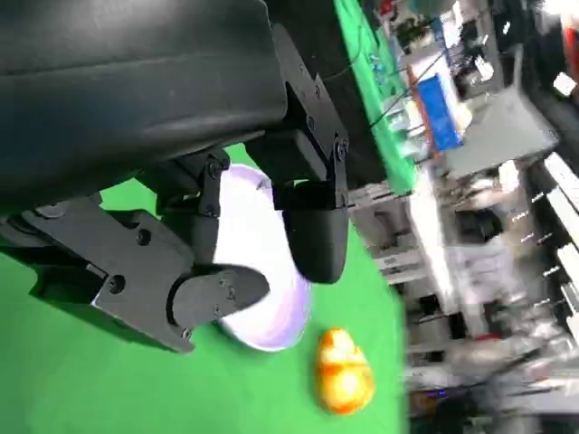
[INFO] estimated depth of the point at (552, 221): 171 in
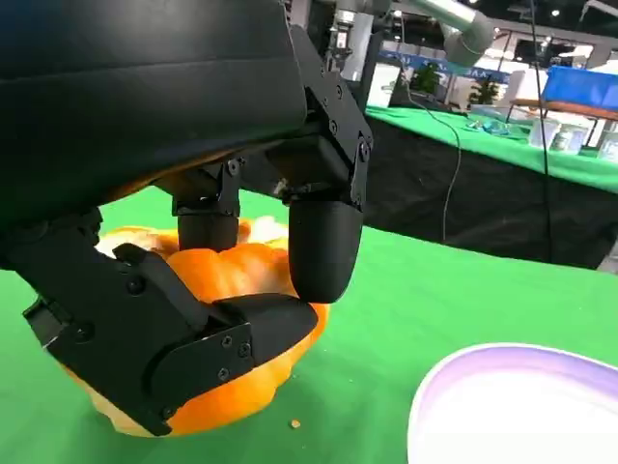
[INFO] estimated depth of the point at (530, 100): 38 in
